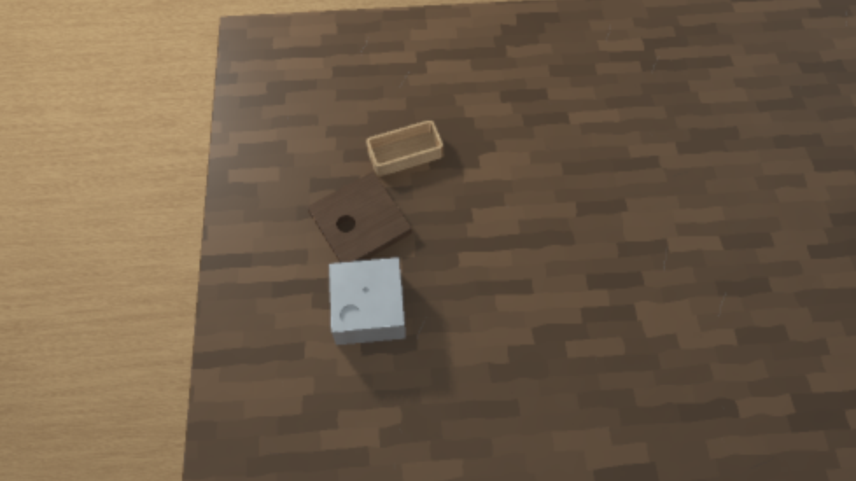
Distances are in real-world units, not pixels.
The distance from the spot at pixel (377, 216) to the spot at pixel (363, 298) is 133 millimeters.
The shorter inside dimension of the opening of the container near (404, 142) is 41 millimeters.
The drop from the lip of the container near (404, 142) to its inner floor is 25 millimeters.
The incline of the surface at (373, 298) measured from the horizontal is 2 degrees.
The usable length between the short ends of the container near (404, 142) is 91 millimeters.
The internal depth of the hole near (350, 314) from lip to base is 4 millimeters.
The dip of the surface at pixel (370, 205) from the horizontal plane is 0 degrees.
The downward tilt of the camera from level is 66 degrees.
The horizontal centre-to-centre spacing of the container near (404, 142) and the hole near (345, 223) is 141 millimeters.
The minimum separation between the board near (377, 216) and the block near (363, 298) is 10 millimeters.
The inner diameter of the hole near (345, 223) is 25 millimeters.
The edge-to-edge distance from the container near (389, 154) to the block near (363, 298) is 147 millimeters.
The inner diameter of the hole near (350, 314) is 25 millimeters.
